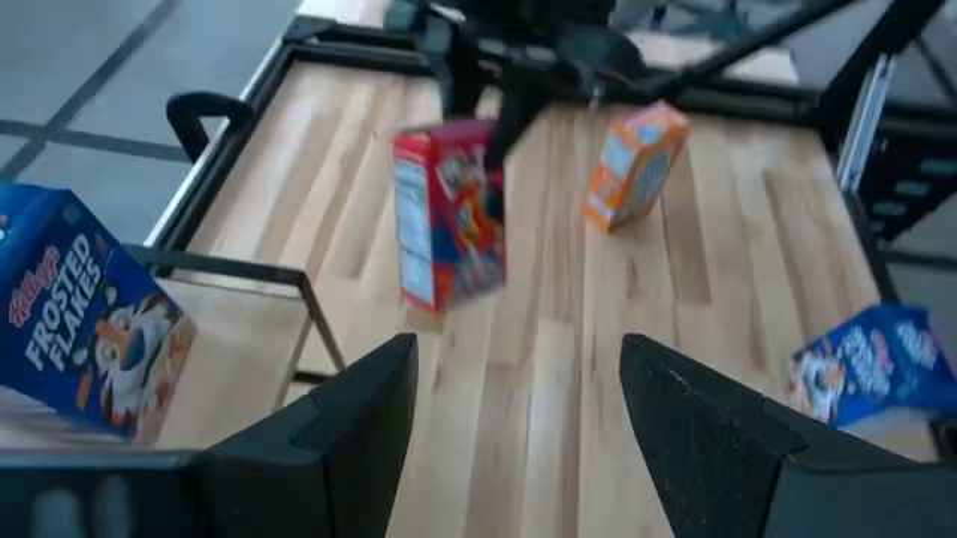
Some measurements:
Which way, right or left, is the wrong direction to pan the camera to centre the orange box at pixel <646, 139>?
[A] right
[B] left
[B]

Moving the orange box at pixel <646, 139> which way, right or left, would make it less off-centre in the picture?
[A] right
[B] left
[B]

To centre the blue box at pixel <97, 334> by extending the frame, which side should I extend, left or right?
[A] right
[B] left
[B]

Does the blue box at pixel <97, 334> come before or after the image centre in a left-to-right scan?
[A] after
[B] before
[B]

